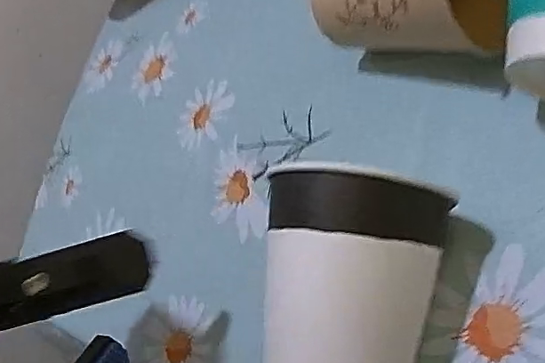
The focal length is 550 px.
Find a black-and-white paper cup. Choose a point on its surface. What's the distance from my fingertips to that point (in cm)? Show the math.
Where the fingertips would meet: pixel (348, 343), depth ≈ 12.9 cm
Black-and-white paper cup: pixel (353, 237), depth ≈ 17.9 cm
Ahead = object depth − fingertip depth = 17.9 − 12.9 = 5.0 cm
Right of the fingertips ≈ 0.2 cm
Down from the fingertips ≈ -2.2 cm
Total distance = √(ahead² + right² + down²) = √(5.0² + 0.2² + (-2.2)²) = 5.5 cm
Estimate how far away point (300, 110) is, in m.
0.31
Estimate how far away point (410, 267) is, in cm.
18.4
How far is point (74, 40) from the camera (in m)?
0.78
